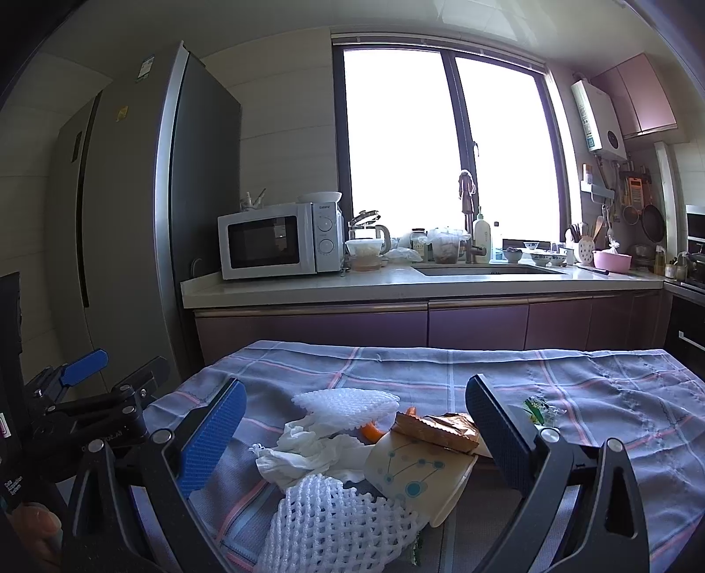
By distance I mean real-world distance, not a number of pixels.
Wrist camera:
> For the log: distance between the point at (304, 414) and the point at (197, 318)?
around 63.1 centimetres
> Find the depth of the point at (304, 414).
around 30.7 centimetres
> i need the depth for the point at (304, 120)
around 109.7 centimetres
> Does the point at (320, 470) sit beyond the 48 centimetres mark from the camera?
no
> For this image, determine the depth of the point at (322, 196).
around 96.8 centimetres
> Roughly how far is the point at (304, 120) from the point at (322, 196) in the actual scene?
around 53.6 centimetres
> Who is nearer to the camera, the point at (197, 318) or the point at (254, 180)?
the point at (197, 318)
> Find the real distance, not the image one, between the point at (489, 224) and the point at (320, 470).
around 127.6 centimetres
